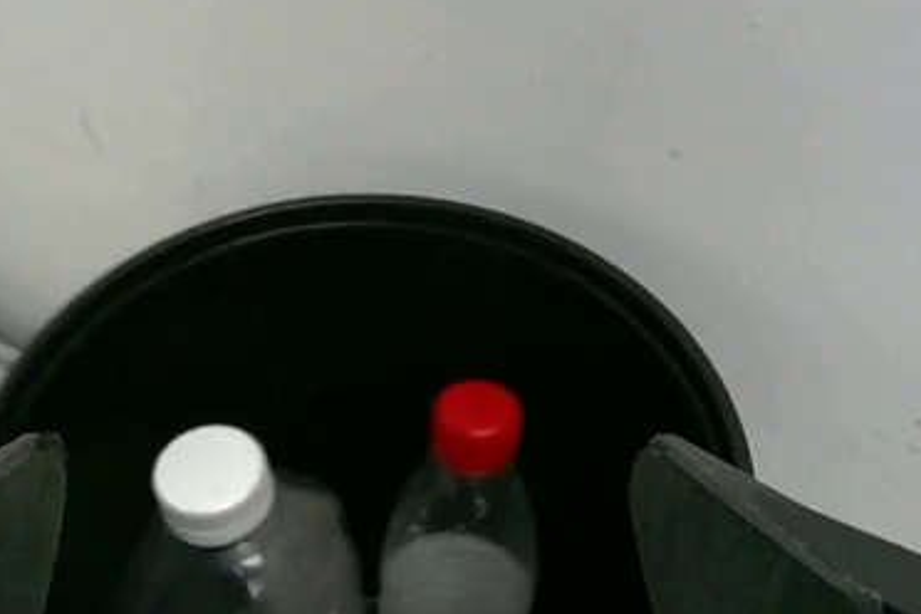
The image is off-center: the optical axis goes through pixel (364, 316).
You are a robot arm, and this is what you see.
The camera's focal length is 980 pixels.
With the camera at the origin and axes x right, y up, z backward, what are the coordinates of the bottle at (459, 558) in centimeters?
Answer: (3.0, -7.6, -30.7)
